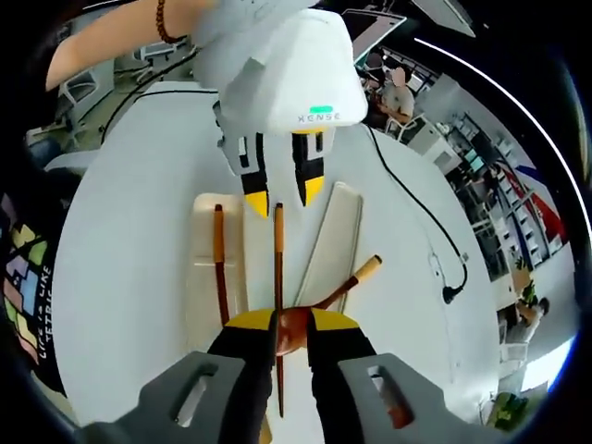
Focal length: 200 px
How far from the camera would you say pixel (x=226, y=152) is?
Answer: roughly 0.140 meters
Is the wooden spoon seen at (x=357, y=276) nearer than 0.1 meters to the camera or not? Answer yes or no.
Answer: no
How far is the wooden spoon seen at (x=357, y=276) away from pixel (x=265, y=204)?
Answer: roughly 0.129 meters
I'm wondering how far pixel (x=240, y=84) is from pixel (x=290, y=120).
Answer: roughly 0.029 meters
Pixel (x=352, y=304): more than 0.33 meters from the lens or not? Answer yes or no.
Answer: no
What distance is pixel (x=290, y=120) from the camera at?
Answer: roughly 0.069 meters
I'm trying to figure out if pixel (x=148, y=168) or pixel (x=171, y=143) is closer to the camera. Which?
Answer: pixel (x=148, y=168)
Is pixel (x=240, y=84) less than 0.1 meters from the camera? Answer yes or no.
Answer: yes
